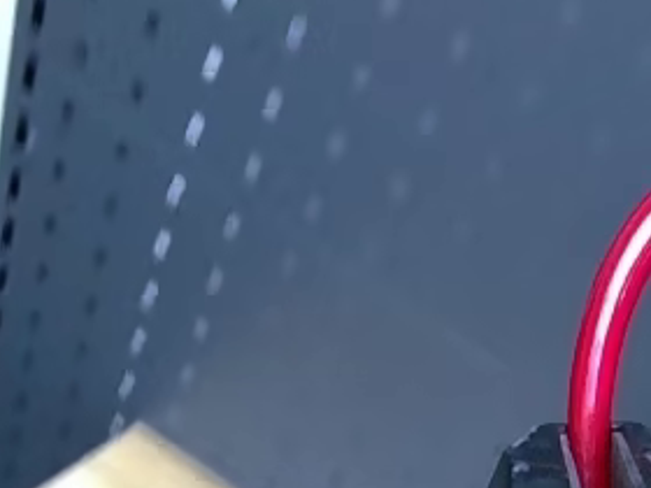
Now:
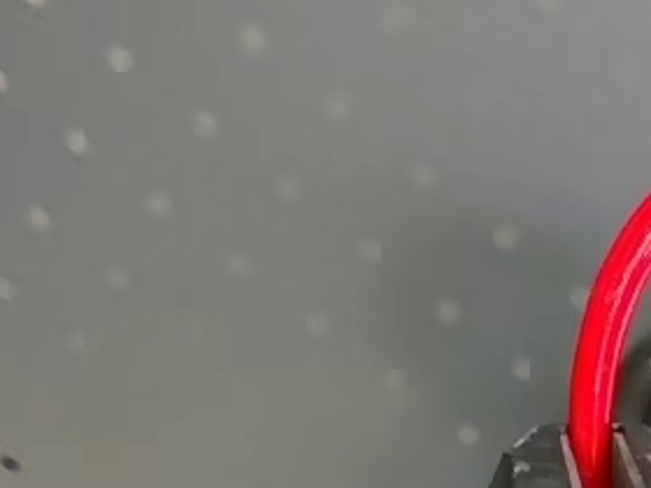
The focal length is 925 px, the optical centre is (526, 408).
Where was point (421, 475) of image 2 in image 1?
out of view
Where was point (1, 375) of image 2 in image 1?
[428, 203]
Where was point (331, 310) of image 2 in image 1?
out of view
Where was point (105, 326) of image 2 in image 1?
[521, 142]
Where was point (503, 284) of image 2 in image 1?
out of view
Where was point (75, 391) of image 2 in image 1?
[493, 211]
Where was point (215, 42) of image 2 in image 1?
out of view
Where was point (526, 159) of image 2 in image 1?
out of view
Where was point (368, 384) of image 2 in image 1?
out of view
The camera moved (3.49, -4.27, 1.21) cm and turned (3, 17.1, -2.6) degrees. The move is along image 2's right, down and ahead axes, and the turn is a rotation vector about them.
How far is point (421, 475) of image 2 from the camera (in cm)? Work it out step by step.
In image 1: out of view, so can't triangulate
Estimated depth ≈ 25.2 cm
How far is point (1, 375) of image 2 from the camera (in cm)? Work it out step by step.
In image 1: (428, 203)
Lens distortion: small
Corrected for the turn = (428, 203) rotated by (-3, -17.1, 2.6) degrees = (143, 228)
Disparity in y = 228 − 375 = -147 px
Pixels from centre = 228 − 408 = -180 px
Depth = (focal length × move down − pixels from centre × move ahead) / disparity = (925 × (-4.27) − (-180) × 1.21) / (-147) = (-3949.75 − (-217.8)) / (-147) = -3731.95 / (-147) = 25.4 cm
